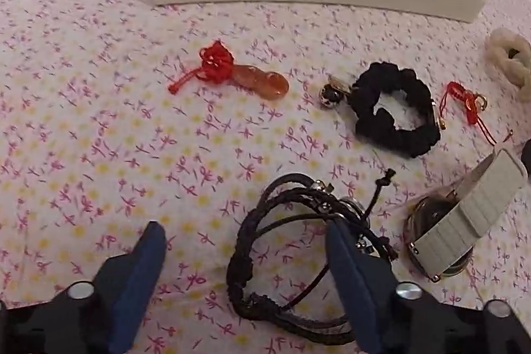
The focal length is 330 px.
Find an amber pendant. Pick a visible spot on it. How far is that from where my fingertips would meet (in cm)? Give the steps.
Where the fingertips would meet: at (243, 231), depth ≈ 13.1 cm
Amber pendant: at (239, 72), depth ≈ 17.6 cm
Forward = object depth - fingertip depth = 17.6 - 13.1 = 4.5 cm
Right of the fingertips ≈ -0.3 cm
Down from the fingertips ≈ -7.5 cm
Distance = √(forward² + right² + down²) = √(4.5² + (-0.3)² + (-7.5)²) = 8.8 cm
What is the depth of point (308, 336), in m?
0.110
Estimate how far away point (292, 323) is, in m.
0.112
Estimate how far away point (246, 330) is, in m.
0.113
